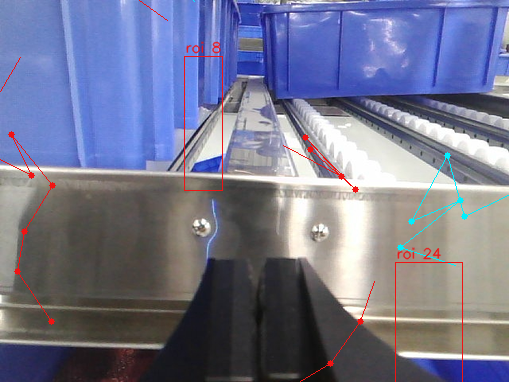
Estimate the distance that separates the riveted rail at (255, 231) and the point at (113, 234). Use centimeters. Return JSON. {"value_cm": 7.0}
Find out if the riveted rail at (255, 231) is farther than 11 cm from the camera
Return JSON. {"value": true}
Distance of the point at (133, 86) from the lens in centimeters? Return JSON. {"value_cm": 22.8}
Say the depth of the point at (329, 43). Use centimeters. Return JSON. {"value_cm": 77.1}
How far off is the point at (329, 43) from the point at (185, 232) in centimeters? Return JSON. {"value_cm": 66.9}
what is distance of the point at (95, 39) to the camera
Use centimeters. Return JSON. {"value_cm": 21.0}
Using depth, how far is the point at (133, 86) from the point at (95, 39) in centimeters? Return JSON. {"value_cm": 3.1}
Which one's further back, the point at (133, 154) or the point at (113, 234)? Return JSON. {"value": "point at (133, 154)"}
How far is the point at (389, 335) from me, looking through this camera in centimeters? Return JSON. {"value_cm": 20.7}
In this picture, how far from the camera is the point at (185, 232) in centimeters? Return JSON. {"value_cm": 19.5}
